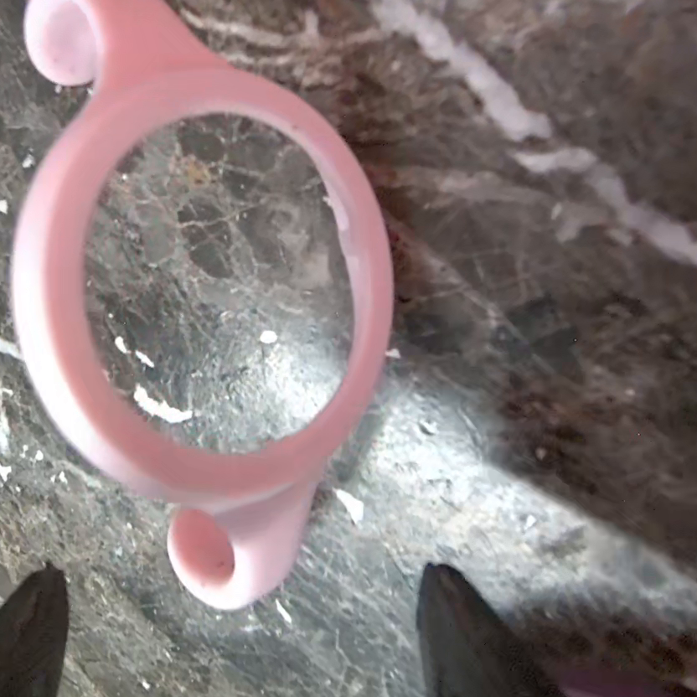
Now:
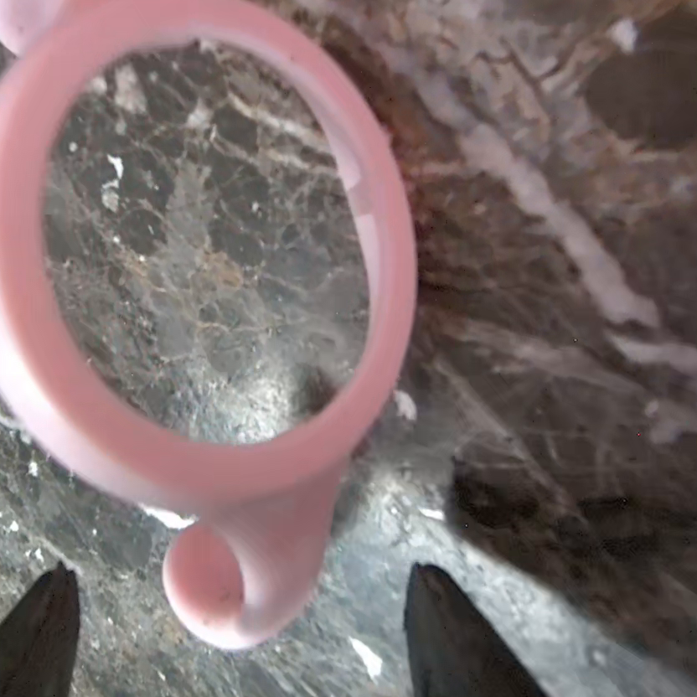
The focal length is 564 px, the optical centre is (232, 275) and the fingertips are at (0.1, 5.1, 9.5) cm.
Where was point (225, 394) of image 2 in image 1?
[206, 286]
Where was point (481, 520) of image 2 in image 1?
[429, 349]
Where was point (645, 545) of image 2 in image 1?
[566, 339]
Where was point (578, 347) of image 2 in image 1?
[489, 170]
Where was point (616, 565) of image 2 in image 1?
[544, 364]
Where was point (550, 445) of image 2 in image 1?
[478, 265]
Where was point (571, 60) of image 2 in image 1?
out of view
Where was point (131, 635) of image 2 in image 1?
[149, 534]
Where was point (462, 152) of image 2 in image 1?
[376, 18]
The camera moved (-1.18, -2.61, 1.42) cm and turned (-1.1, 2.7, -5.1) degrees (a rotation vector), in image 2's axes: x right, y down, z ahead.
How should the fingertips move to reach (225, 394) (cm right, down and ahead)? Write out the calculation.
Same point in image 1: (206, 286)
Lens distortion: small
Corrected for the turn = (206, 286) rotated by (1.1, -2.7, 5.1) degrees = (179, 272)
Disparity in y = 272 - 394 = -122 px
Pixels from centre = 272 - 275 = -3 px
Depth = (focal length · move down - pixels from centre · move ahead) / disparity = (564 · (-2.61) - (-3) · 1.42) / (-122) = (-1472.04 - (-4.26)) / (-122) = -1467.78 / (-122) = 12.0 cm
Right of the camera = (x - centre x) · depth / focal length = (225 - 232) · 12.0 / 564 = -0.1 cm
Down from the camera = (y - centre y) · depth / focal length = (394 - 275) · 12.0 / 564 = 2.5 cm
Offset = (right, down, depth) - fingertips = (-0.1, 2.5, 12.0) - (0.1, 5.1, 9.5) = (-0.2, -2.6, 2.5) cm
Would closing now pinch that exact spot? no
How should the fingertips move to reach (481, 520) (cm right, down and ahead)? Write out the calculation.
Same point in image 1: (429, 349)
Lens distortion: small
Corrected for the turn = (429, 349) rotated by (1.1, -2.7, 5.1) degrees = (393, 353)
Disparity in y = 353 - 520 = -167 px
Pixels from centre = 353 - 275 = 78 px
Depth = (focal length · move down - pixels from centre · move ahead) / disparity = (564 · (-2.61) - 78 · 1.42) / (-167) = (-1472.04 - 110.76) / (-167) = -1582.8 / (-167) = 9.5 cm
Right of the camera ≈ 4.2 cm
Down from the camera ≈ 3.8 cm
Offset = (right, down, depth) - fingertips = (4.2, 3.8, 9.5) - (0.1, 5.1, 9.5) = (4.1, -1.3, 0.0) cm
Would closing now pinch that exact spot? maybe
